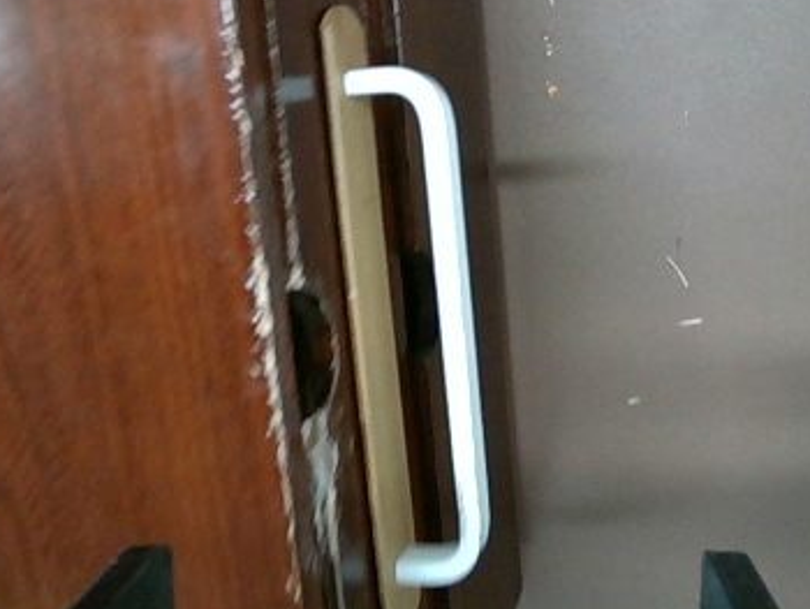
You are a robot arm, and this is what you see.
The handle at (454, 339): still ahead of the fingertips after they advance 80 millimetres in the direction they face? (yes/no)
yes
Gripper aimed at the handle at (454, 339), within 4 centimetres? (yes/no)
yes
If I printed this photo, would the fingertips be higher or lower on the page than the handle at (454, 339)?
lower
